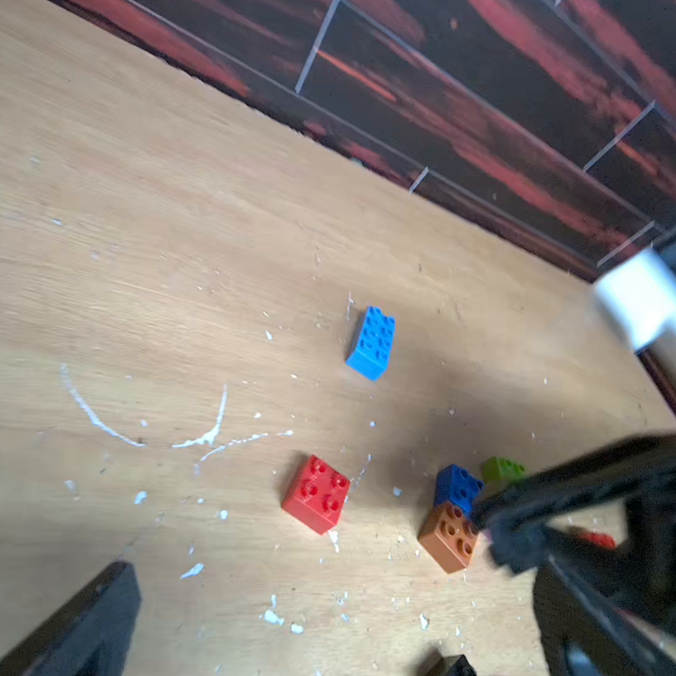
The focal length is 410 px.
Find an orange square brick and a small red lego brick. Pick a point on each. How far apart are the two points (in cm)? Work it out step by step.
Orange square brick: at (447, 537), depth: about 27.9 cm
Small red lego brick: at (314, 502), depth: about 24.8 cm
Difference in the image plane: about 9.6 cm
Depth difference = 27.9 - 24.8 = 3.1 cm
Distance = sqrt(difference in the image plane^2 + depth difference^2) = sqrt(9.6^2 + 3.1^2) = 10.1 cm
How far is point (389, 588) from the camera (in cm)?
26.2
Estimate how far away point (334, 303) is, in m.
0.394
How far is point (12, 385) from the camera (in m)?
0.217
